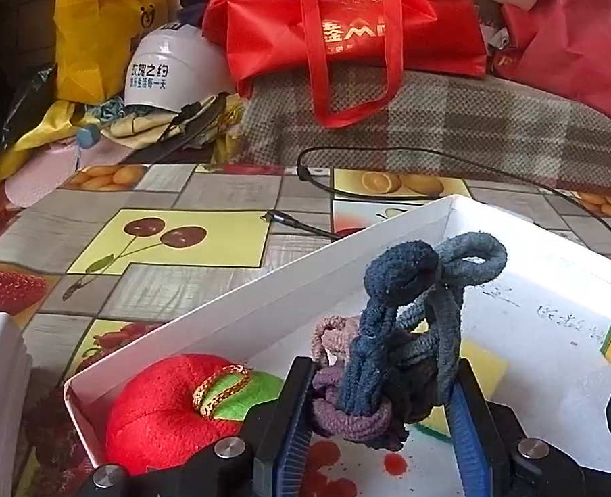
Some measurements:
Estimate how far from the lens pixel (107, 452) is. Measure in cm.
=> 11.9cm
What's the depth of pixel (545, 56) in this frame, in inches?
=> 20.5in
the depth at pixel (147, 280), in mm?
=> 285mm
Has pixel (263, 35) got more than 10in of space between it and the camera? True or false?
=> True
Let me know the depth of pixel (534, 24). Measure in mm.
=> 569mm
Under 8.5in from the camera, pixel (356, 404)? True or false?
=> True
